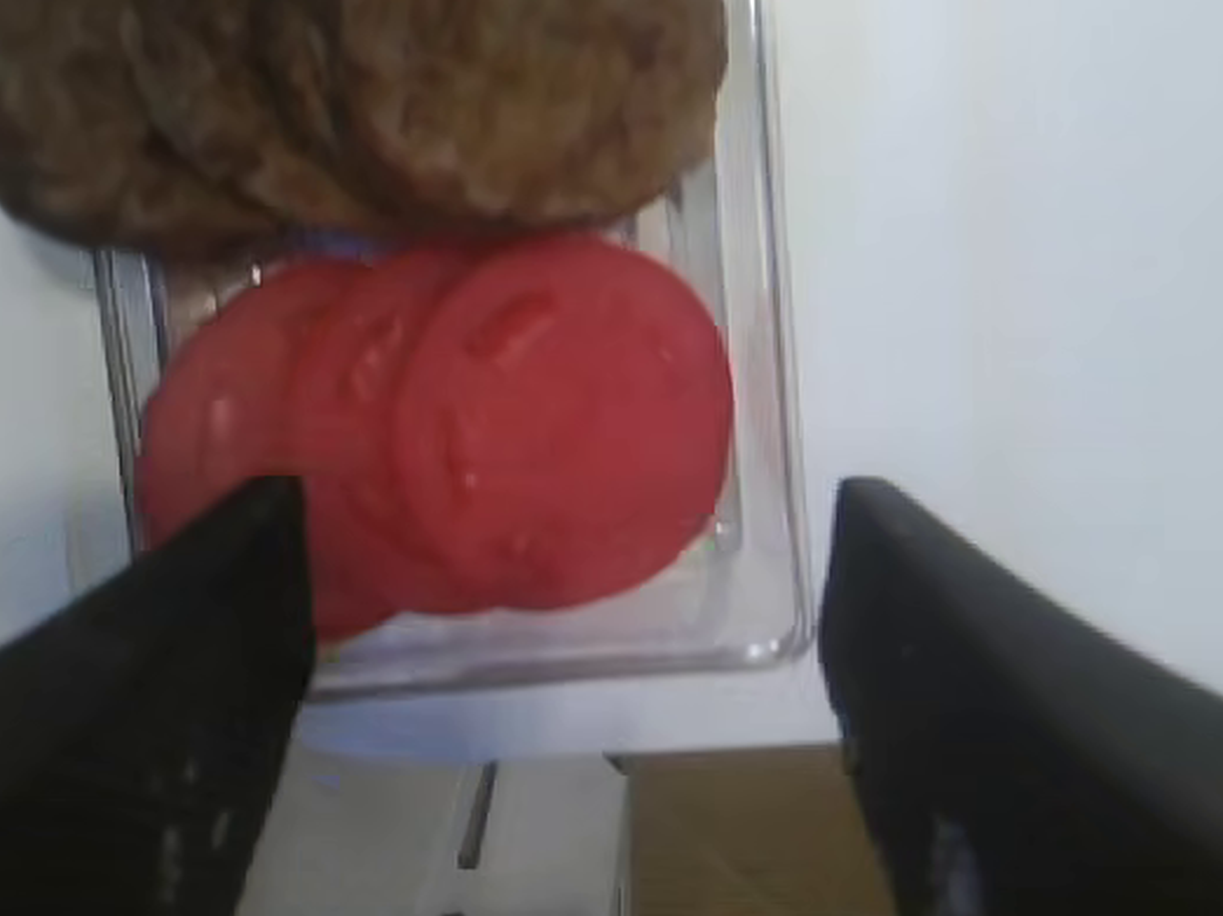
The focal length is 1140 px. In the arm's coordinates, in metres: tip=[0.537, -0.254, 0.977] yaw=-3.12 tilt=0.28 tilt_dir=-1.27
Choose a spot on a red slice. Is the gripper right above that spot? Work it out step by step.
Red slice: at (561, 411)
Where the gripper would land: (611, 382)
Error right in the picture ~ -0.010 m
Error up in the picture ~ -0.006 m
Picture right, in the arm's axes = (cos(yaw), sin(yaw)) = (cos(-3.12), sin(-3.12)) = (-1.000, -0.022)
Picture up, in the arm's axes = (-sin(yaw), cos(yaw)) = (0.022, -1.000)
Move = error right * picture right + error up * picture up = -0.010 * (-1.000, -0.022) + (-0.006) * (0.022, -1.000) = (0.010, 0.006) m
New position = tip + move = (0.537, -0.254) + (0.010, 0.006) = (0.547, -0.248) m
Distance to move = sqrt(0.010**2 + 0.006**2) = 0.012 m
Lined up (within 0.02 m)? 0.012 < 0.02, so yes
